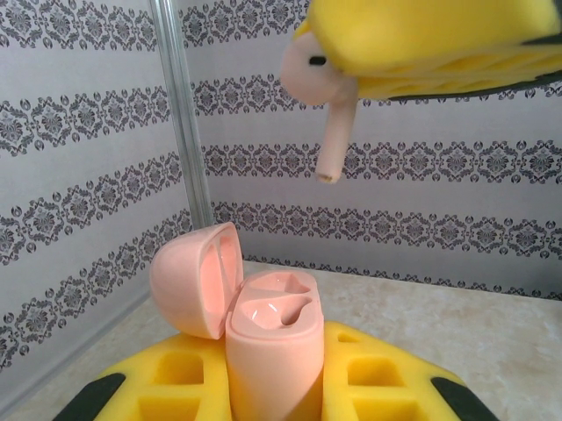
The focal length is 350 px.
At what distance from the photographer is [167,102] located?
718 mm

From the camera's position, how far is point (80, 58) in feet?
1.756

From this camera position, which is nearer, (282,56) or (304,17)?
(304,17)

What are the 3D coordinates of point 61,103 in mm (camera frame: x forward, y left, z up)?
(514, 320, 165)

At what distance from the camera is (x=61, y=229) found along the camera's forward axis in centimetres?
52.8

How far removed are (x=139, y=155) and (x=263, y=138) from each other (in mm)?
245

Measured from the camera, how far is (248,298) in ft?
0.253

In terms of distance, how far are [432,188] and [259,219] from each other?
1.196 feet

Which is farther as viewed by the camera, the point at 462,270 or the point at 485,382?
the point at 462,270

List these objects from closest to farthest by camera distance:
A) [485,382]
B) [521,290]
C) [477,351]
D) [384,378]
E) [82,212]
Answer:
[384,378], [485,382], [477,351], [82,212], [521,290]

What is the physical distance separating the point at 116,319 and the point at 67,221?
206 millimetres

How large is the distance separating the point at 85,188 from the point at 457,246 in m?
0.658

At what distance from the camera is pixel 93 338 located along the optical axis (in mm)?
580

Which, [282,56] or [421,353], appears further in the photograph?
[282,56]

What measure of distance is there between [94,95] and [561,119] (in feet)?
2.375

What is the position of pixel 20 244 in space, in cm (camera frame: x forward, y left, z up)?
(47.4, 35.3, -4.3)

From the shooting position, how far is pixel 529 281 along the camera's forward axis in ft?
1.988

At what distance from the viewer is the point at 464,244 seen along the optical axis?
0.627 m

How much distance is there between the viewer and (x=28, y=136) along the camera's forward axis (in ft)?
1.554

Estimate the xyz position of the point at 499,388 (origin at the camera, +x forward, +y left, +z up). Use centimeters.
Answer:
(40.4, -26.5, -20.7)

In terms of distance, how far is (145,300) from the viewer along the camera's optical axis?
67.5 centimetres

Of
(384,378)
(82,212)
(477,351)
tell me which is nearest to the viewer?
(384,378)

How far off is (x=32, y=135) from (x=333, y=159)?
543 millimetres
